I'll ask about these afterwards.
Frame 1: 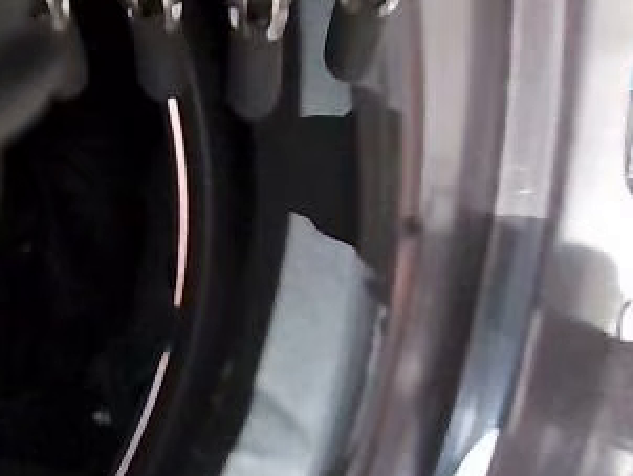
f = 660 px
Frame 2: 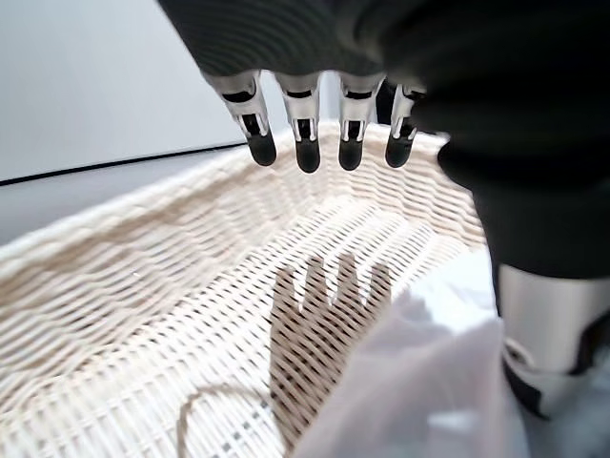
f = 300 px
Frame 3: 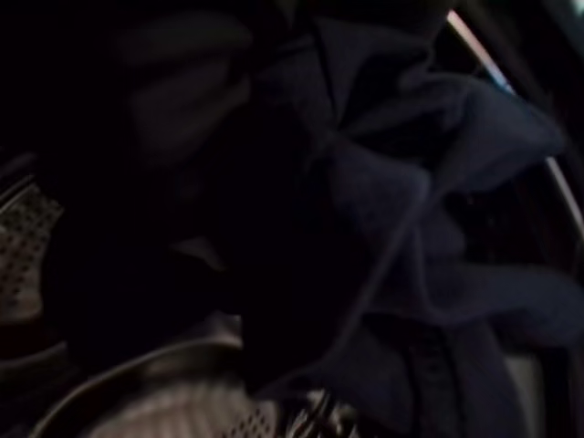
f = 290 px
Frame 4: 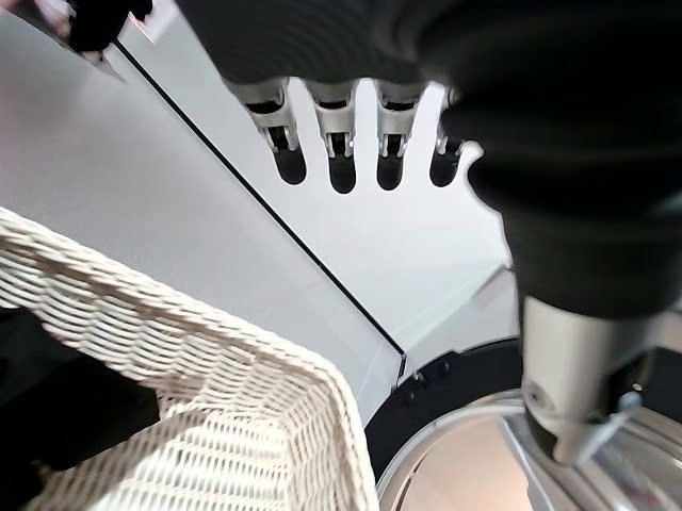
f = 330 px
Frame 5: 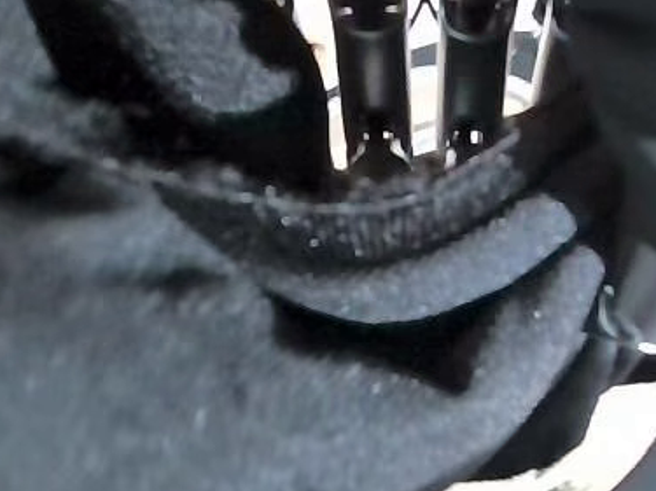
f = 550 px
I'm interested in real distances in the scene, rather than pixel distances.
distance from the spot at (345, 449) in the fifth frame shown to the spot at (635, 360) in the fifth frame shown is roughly 58 mm
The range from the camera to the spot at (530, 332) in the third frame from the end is 73 mm.
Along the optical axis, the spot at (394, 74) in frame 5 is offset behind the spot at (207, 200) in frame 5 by 51 mm.
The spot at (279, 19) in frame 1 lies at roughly 152 mm from the camera.
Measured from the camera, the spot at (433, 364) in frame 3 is 70 mm away.
